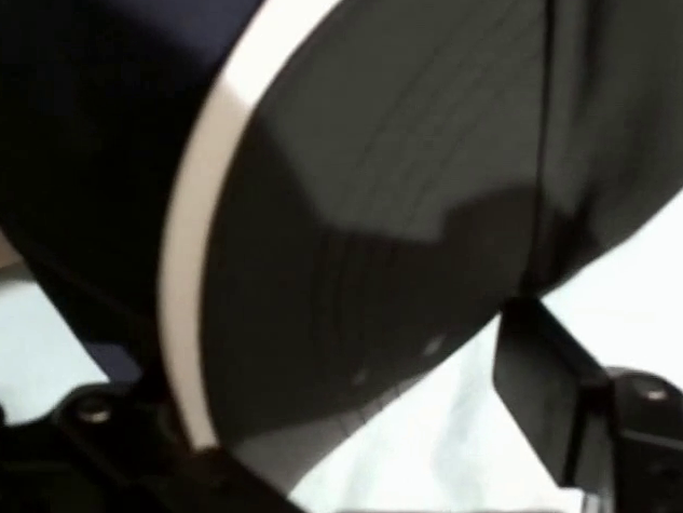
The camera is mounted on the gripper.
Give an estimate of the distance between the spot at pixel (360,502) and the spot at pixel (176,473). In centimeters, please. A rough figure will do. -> 21 cm
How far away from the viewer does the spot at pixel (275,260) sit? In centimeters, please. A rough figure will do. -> 11 cm
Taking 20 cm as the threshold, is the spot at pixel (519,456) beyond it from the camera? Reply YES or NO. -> YES
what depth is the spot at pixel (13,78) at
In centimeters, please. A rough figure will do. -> 11 cm
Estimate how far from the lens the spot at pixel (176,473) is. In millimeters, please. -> 98 mm
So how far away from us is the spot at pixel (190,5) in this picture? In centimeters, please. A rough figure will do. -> 9 cm
